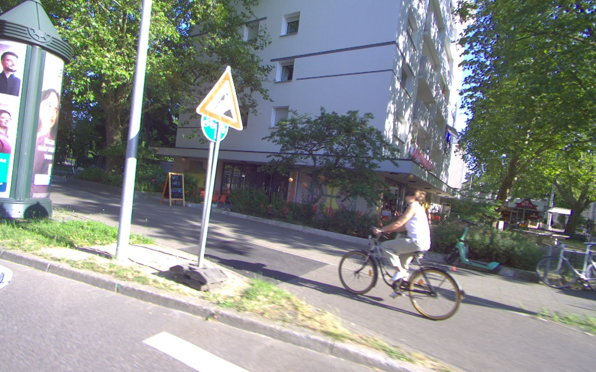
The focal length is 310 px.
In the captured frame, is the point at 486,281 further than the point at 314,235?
No

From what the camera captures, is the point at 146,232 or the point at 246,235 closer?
the point at 146,232

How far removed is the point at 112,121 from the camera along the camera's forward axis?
16.7 meters

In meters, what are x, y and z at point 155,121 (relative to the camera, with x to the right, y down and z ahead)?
(-14.53, -7.07, 30.97)

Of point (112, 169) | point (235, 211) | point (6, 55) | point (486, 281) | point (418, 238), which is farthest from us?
point (112, 169)

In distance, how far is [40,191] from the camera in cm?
760

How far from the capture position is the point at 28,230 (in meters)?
5.95

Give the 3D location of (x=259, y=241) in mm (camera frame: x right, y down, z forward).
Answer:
(-1015, 1157, 7730)

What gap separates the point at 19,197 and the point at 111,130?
1150 cm

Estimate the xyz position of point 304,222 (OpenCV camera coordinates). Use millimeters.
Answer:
(202, 959, 10828)

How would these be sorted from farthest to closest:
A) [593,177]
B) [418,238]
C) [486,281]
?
1. [593,177]
2. [486,281]
3. [418,238]

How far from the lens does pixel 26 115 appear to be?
6.62 meters

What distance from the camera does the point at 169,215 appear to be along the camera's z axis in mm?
10483

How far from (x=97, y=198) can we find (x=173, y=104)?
4.97m

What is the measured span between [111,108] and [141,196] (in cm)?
571

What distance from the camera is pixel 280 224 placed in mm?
10860

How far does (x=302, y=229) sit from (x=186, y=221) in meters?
3.74

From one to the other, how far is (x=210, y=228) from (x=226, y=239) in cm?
153

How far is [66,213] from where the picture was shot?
28.2 ft

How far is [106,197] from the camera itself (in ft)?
44.0

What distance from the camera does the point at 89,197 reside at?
1287 centimetres

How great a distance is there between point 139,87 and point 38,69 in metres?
4.60

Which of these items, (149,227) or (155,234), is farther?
(149,227)
